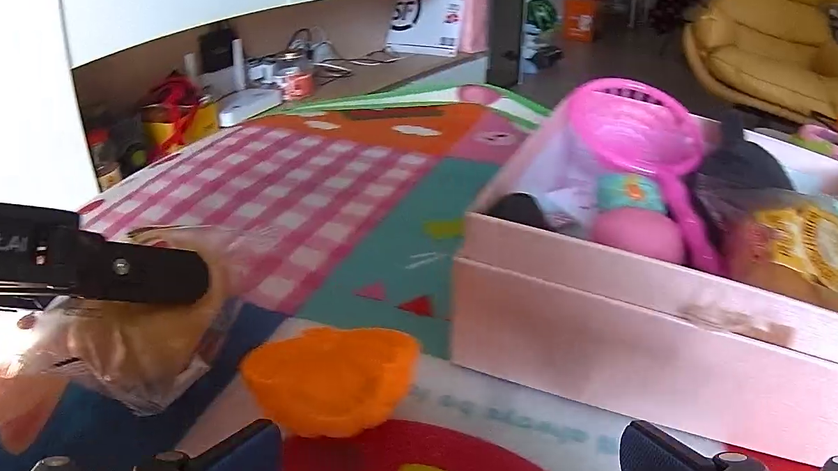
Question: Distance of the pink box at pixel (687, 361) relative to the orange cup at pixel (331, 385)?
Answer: 0.116 m

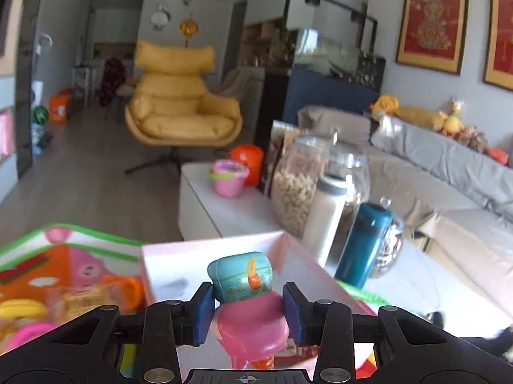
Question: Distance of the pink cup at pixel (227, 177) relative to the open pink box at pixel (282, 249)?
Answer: 0.537 m

